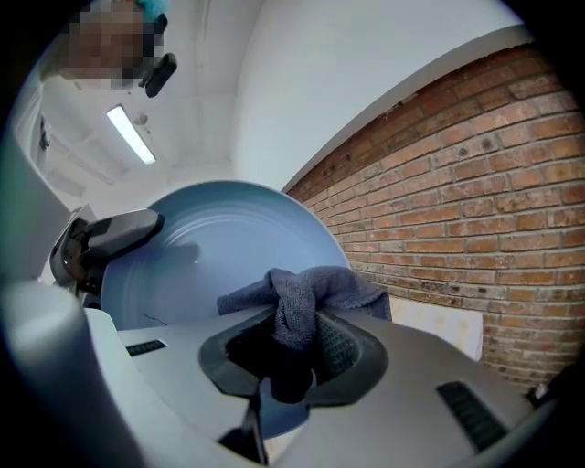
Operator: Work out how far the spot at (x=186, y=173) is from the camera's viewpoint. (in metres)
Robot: 2.599 metres
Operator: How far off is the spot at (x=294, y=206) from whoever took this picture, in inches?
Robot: 5.9 inches
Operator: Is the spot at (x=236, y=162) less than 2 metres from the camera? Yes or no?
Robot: No
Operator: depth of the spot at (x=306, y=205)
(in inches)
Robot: 43.1 inches
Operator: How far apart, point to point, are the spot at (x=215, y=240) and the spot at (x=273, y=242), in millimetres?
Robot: 71 millimetres
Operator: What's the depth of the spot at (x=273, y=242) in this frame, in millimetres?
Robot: 158 millimetres
